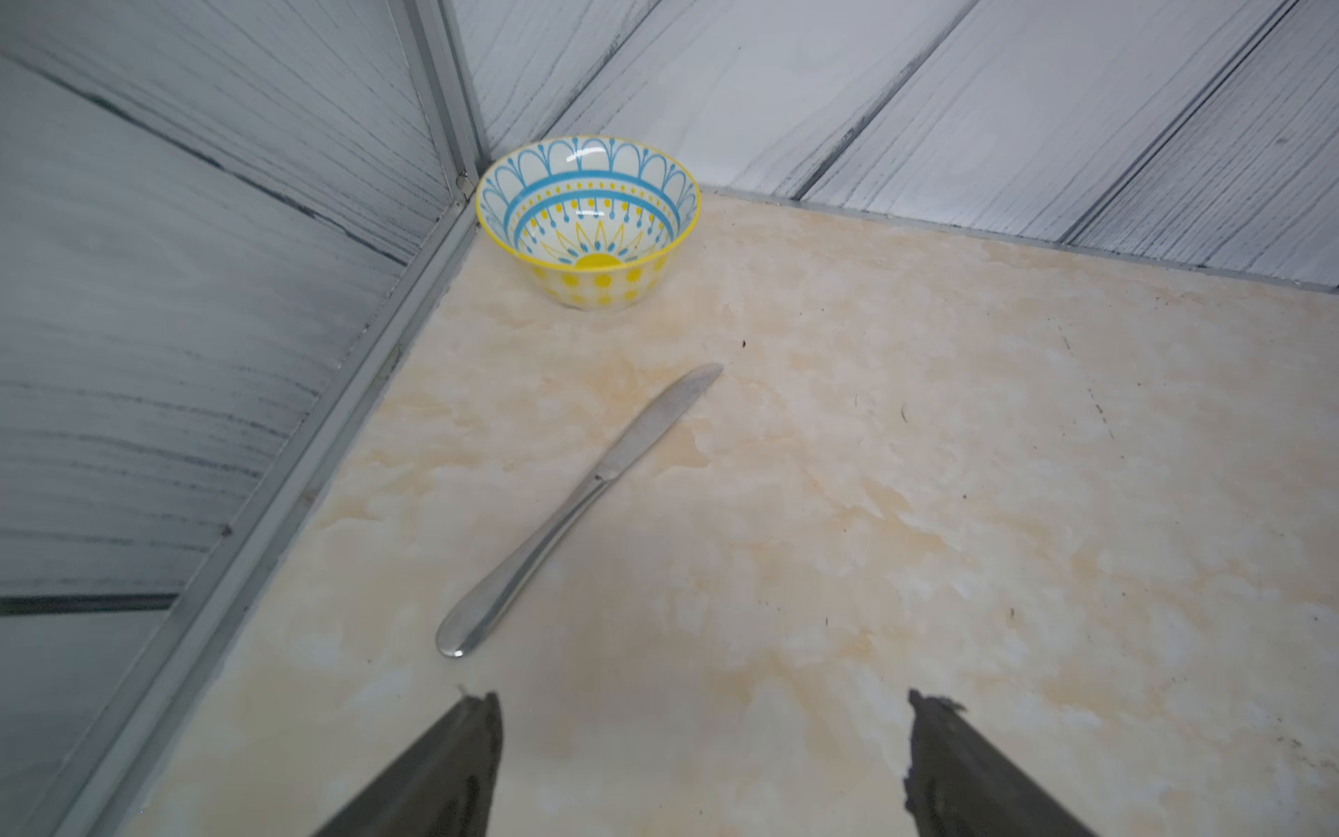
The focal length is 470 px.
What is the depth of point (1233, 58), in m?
0.287
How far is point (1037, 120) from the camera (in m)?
0.319
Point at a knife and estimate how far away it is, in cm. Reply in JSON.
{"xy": [485, 602], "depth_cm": 18.9}
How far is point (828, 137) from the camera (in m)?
0.333
